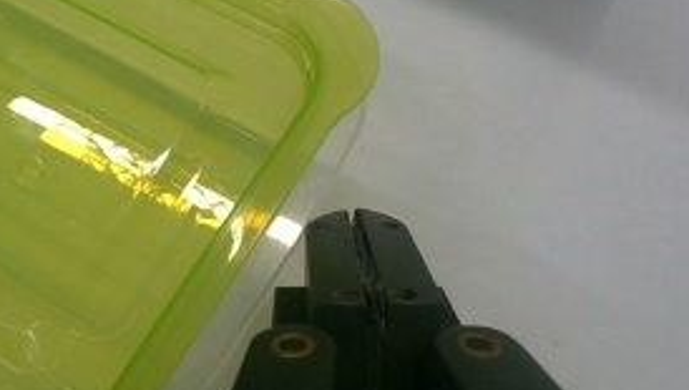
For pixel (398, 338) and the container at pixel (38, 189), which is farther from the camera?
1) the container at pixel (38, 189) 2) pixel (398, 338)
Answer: 1
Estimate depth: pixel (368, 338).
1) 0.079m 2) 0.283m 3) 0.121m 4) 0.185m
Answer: 1
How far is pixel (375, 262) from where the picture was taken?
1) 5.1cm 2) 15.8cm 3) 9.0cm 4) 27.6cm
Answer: 3
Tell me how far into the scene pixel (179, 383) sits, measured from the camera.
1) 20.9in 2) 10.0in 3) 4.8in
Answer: 3
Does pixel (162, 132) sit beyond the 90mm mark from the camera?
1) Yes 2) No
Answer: 1
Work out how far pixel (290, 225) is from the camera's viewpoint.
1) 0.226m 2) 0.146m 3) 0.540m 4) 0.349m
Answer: 2
